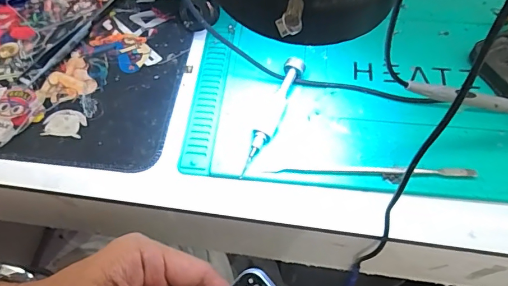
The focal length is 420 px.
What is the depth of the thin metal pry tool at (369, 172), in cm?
31.1
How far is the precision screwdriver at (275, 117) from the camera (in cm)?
33.0
